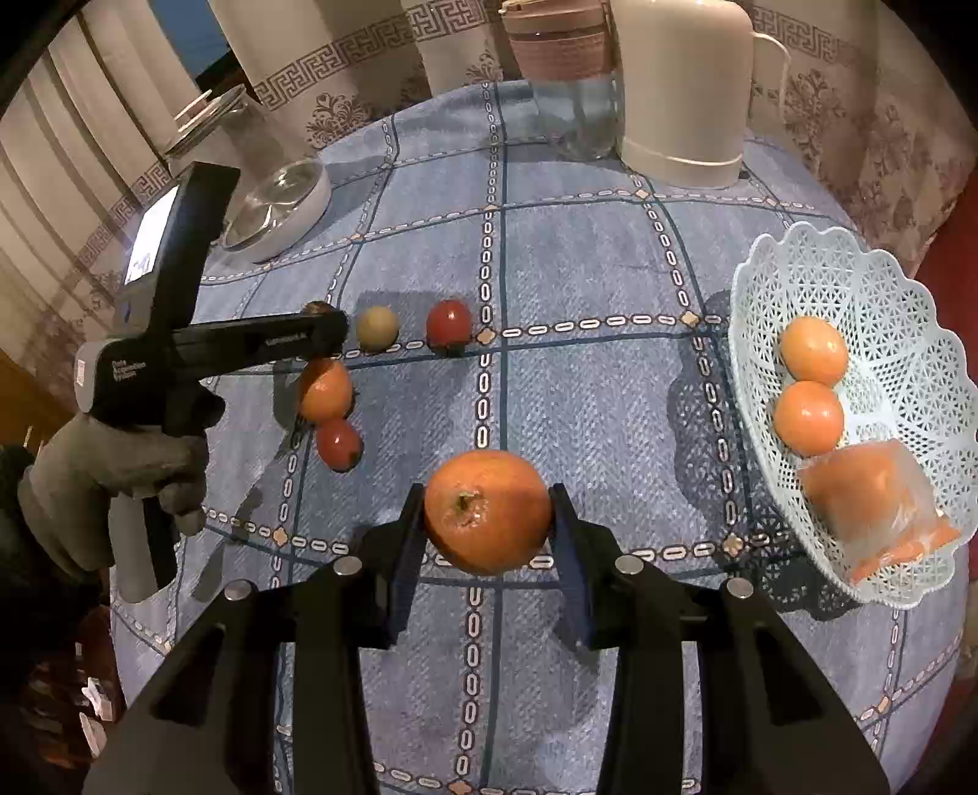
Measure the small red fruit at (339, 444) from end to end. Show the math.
Actual size ≈ 3.0 cm
Edges: (332, 420), (347, 471)
Apparent size = √((347 - 332)² + (471 - 420)²) = 53 px
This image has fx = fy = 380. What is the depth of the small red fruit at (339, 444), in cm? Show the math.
Depth = focal length · actual size / apparent size = 380 · 3.0 / 53 = 21.5 cm
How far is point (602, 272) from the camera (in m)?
0.226
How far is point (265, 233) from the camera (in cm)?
32.3
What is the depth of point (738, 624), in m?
0.051
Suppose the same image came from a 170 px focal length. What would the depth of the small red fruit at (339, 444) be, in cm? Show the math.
Depth = focal length · actual size / apparent size = 170 · 3.0 / 53 = 9.6 cm
